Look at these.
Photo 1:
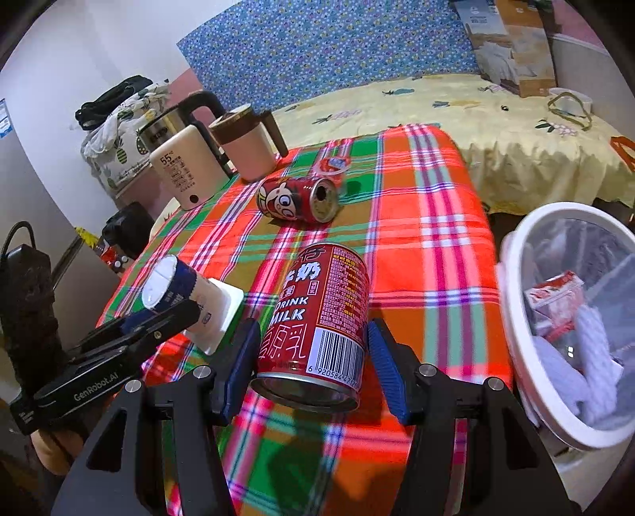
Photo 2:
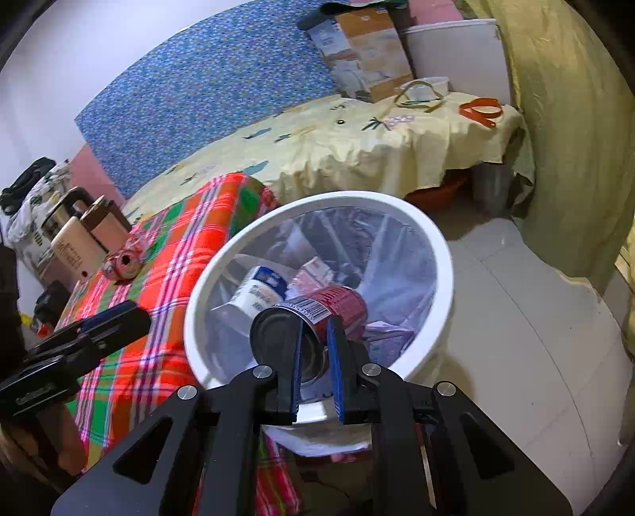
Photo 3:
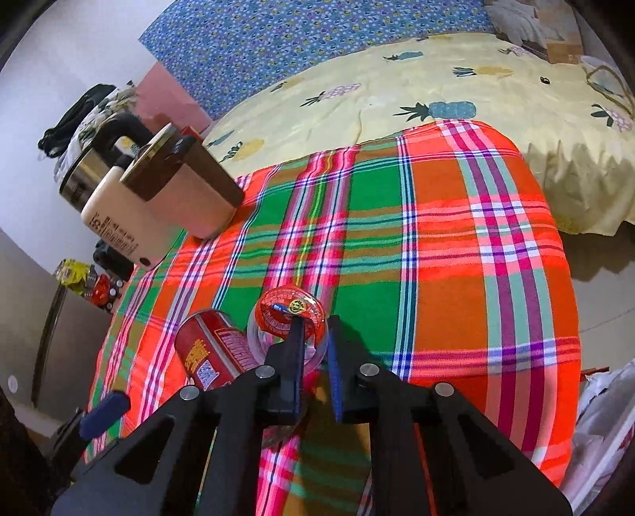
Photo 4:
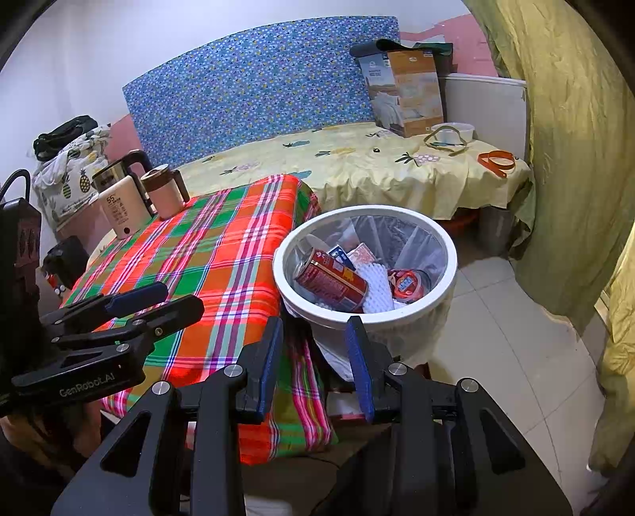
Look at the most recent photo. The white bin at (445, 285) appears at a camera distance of 0.230 metres.
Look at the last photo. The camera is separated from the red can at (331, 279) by 0.285 metres.
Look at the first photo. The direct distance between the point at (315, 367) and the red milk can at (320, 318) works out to 0.023 metres.
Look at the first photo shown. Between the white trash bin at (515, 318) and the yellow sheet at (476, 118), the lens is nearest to the white trash bin.
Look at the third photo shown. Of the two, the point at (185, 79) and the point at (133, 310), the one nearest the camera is the point at (133, 310).
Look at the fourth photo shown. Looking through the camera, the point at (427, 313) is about 0.240 metres away.
